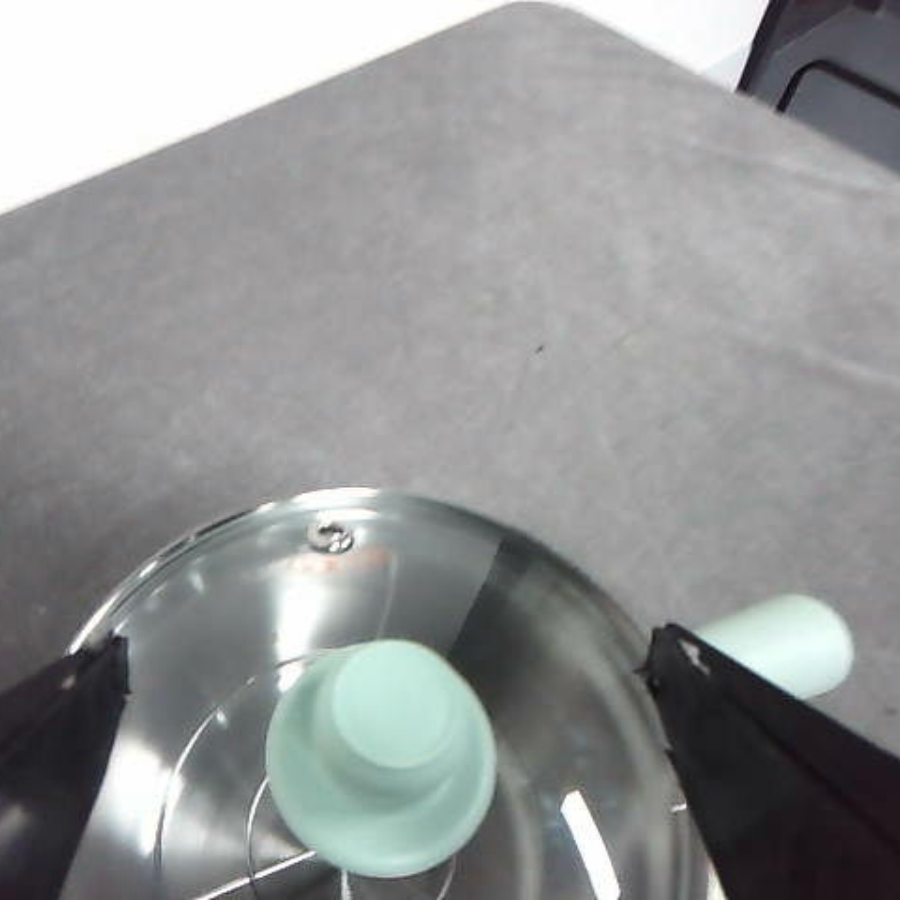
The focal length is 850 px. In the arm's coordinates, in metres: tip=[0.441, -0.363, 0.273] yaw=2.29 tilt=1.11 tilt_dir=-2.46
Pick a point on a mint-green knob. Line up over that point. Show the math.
Mint-green knob: pixel (381, 756)
Where the gripper would land: (376, 812)
Error right in the picture ≈ 0.000 m
Error up in the picture ≈ 0.006 m
Picture right, in the arm's axes = (cos(yaw), sin(yaw)) = (cos(2.29), sin(2.29)) = (-0.659, 0.752)
Picture up, in the arm's axes = (-sin(yaw), cos(yaw)) = (-0.752, -0.659)
Move = error right * picture right + error up * picture up = 0.000 * (-0.659, 0.752) + 0.006 * (-0.752, -0.659) = (-0.005, -0.004) m
New position = tip + move = (0.441, -0.363) + (-0.005, -0.004) = (0.436, -0.367) m
Distance to move = sqrt((-0.005)^2 + (-0.004)^2) = 0.006 m
Lined up before the move (within 0.02 m)? 0.006 < 0.02, so yes
